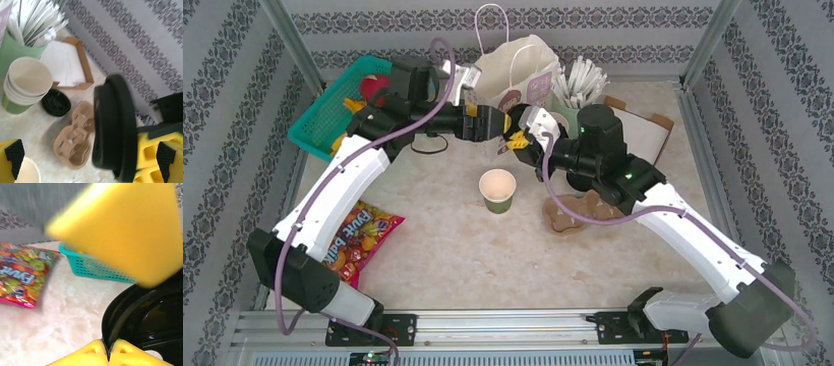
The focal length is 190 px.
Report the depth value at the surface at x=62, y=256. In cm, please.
65.7

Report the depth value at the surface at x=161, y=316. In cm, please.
11.0

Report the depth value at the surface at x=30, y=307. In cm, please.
45.6

